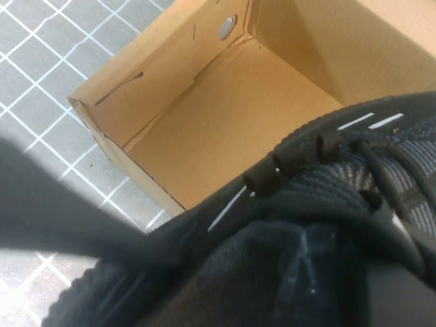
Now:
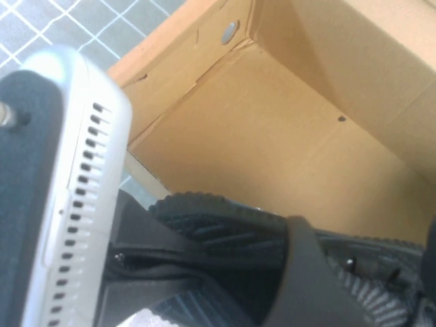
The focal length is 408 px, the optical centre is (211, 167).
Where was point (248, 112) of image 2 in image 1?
[248, 109]
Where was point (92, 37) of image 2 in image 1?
[86, 36]
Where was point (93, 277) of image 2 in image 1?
moved
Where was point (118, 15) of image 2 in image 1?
[112, 12]
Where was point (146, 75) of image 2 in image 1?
[141, 73]
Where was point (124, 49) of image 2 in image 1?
[118, 46]
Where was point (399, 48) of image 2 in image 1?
[404, 40]
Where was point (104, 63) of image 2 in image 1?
[98, 62]
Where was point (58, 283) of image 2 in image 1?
moved
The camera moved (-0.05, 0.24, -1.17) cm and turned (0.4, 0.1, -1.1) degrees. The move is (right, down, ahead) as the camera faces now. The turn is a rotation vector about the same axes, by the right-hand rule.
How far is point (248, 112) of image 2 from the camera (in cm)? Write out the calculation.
Same point in image 1: (248, 109)
Lens distortion: small
Corrected for the turn = (248, 109) rotated by (-0.4, -0.1, 1.1) degrees = (248, 113)
Shift in y = 113 − 112 = 1 px, too small to triangulate
Estimated depth ≈ 44.3 cm
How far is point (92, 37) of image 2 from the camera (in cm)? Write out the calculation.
Same point in image 1: (86, 36)
Lens distortion: small
Corrected for the turn = (86, 36) rotated by (-0.4, -0.1, 1.1) degrees = (88, 37)
Shift in x = 88 − 92 = -4 px, too small to triangulate
Estimated depth ≈ 46.6 cm
